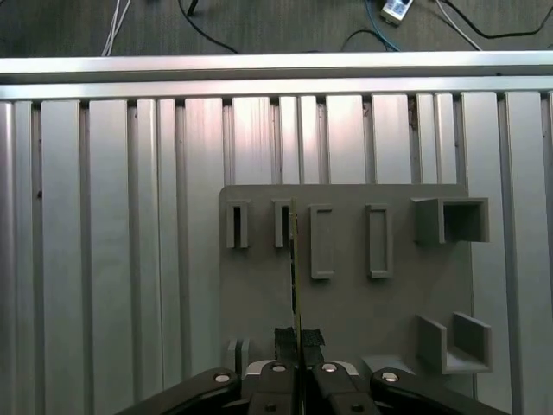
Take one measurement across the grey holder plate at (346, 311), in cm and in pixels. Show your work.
True size ≈ 20.8 cm
Opposite edges: (220, 279), (471, 279)
Apparent size = 471 - 220 = 251 px
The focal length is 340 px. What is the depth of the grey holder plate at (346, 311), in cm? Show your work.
Depth = focal length · true size / apparent size = 340 · 20.8 / 251 = 28.2 cm
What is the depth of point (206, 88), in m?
0.288
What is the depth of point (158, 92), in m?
0.286
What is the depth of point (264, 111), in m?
0.289
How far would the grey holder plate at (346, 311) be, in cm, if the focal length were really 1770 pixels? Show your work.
Depth = focal length · true size / apparent size = 1770 · 20.8 / 251 = 146.7 cm
